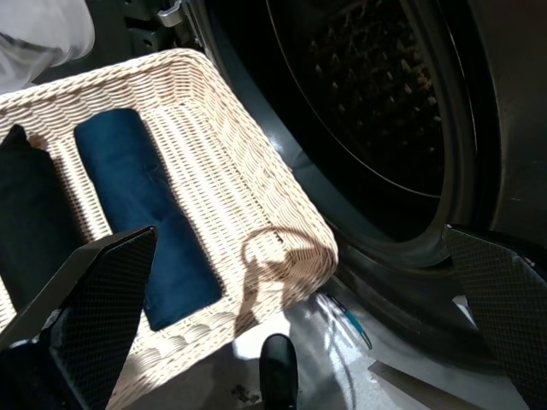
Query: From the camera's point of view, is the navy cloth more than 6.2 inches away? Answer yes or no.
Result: yes
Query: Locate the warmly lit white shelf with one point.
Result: no warmly lit white shelf in this image
